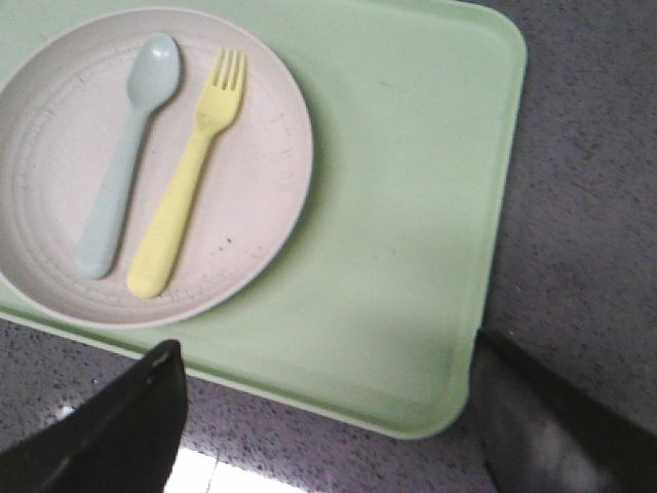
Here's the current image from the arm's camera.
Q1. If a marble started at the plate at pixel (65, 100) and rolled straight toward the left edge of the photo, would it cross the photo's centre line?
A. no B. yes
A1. A. no

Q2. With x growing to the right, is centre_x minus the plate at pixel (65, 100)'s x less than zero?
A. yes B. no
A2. B. no

